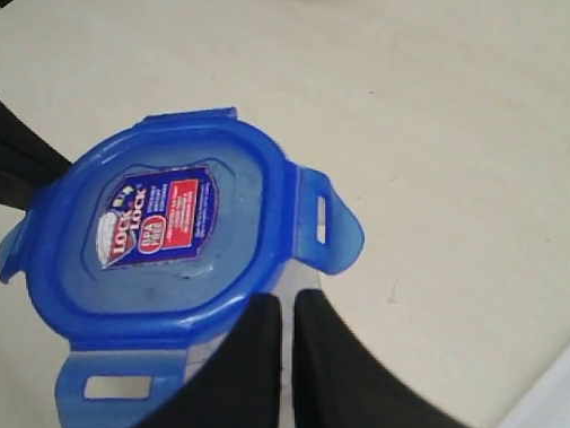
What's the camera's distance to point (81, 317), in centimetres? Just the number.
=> 15.6
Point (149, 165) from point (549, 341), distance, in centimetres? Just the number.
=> 24.0
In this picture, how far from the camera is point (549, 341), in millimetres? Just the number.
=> 309
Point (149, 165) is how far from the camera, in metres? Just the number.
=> 0.186
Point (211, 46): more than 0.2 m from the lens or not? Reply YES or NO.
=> YES.
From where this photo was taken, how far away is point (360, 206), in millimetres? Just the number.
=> 383
